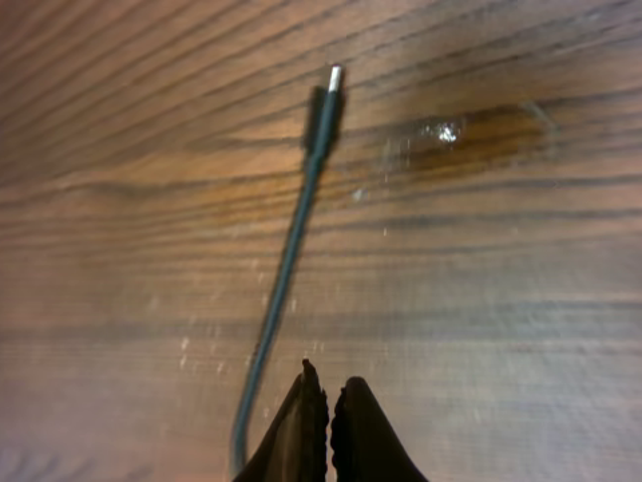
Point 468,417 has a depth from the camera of 0.158 m.
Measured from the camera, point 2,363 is 0.269 m away.
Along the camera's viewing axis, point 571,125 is 0.114 m out.
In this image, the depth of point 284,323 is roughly 0.176 m.
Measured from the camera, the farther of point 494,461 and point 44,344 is point 44,344.
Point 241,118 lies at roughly 0.152 m from the camera.
